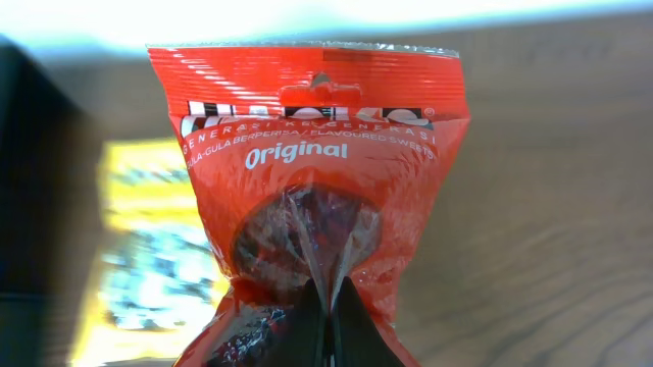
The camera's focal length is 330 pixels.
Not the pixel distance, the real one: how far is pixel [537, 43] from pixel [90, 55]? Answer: approx. 46.3 centimeters
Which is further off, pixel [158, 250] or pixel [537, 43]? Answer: pixel [537, 43]
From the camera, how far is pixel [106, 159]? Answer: approx. 27.0 centimeters
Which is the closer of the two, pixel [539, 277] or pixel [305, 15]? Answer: pixel [539, 277]
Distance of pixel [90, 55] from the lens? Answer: approx. 33.2 centimeters
